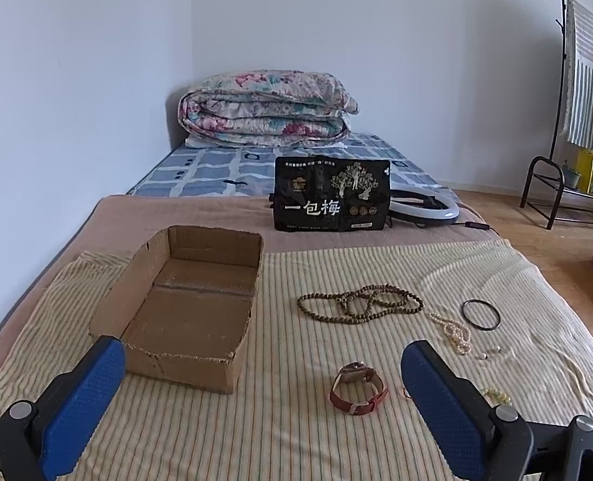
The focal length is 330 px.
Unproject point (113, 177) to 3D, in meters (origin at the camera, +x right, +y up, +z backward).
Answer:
(-0.487, 0.173, -0.786)

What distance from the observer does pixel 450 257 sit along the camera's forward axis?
600mm

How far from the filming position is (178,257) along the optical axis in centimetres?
53.1

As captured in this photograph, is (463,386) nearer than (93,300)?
Yes

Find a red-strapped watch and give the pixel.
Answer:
(358, 387)

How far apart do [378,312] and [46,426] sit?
1.460ft

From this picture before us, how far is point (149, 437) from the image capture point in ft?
0.864

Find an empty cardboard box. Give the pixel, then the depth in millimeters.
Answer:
(184,304), 436 millimeters

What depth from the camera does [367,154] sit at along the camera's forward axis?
4.475ft

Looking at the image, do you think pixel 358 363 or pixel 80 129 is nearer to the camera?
pixel 358 363

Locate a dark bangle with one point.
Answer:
(480,314)

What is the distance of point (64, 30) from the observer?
1.476 ft

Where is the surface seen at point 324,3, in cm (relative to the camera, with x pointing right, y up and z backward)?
(18.9, 127.4, -146.1)

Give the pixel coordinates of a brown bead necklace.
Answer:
(359, 304)

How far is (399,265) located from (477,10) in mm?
1977

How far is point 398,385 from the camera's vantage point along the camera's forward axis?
347mm

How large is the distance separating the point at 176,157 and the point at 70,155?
0.669 metres

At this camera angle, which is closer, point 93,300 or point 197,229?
point 93,300

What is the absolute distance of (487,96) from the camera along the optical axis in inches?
68.81

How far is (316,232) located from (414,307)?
0.268 metres

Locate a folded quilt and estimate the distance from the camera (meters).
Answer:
(264, 107), 1.284 meters

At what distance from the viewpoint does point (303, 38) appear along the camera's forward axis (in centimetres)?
155.4
